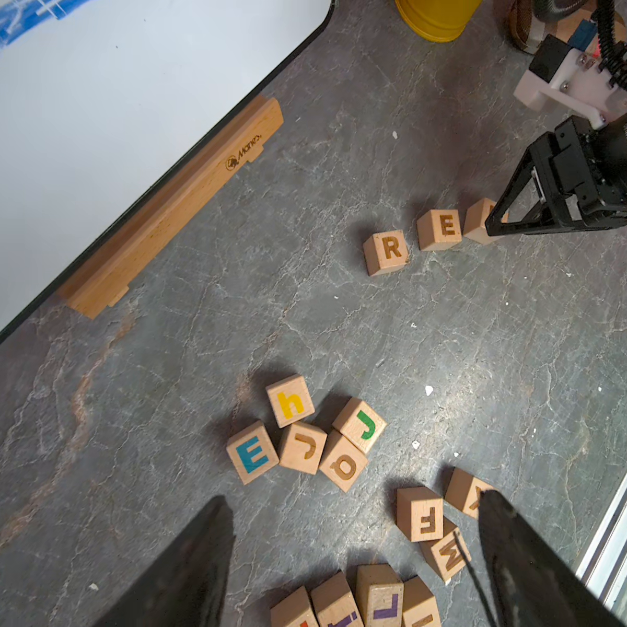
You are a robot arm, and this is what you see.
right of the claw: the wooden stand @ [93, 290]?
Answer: nope
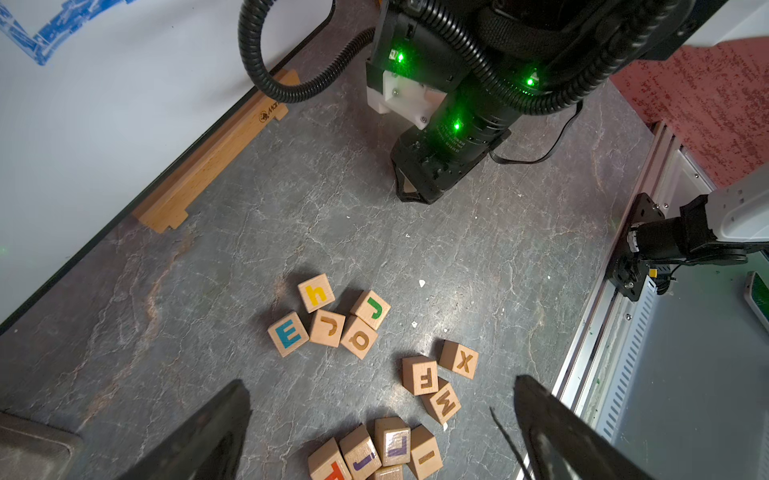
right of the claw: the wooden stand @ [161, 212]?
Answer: nope
